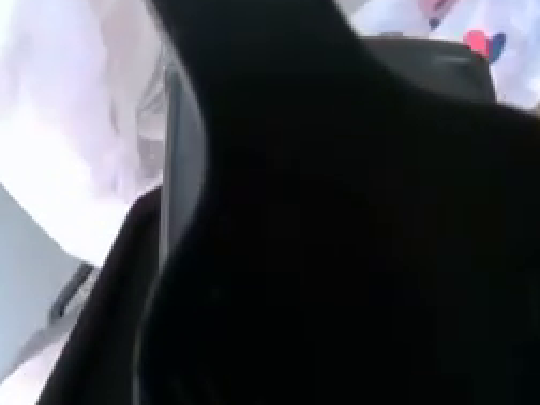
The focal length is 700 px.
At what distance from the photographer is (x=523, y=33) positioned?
0.823ft

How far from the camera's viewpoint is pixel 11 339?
123.9 centimetres

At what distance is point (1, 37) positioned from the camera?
27.0 cm

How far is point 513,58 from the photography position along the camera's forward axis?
250 mm

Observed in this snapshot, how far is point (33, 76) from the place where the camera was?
0.283m

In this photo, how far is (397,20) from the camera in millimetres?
309

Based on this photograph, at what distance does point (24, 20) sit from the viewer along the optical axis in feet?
0.897

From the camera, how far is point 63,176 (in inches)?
11.88
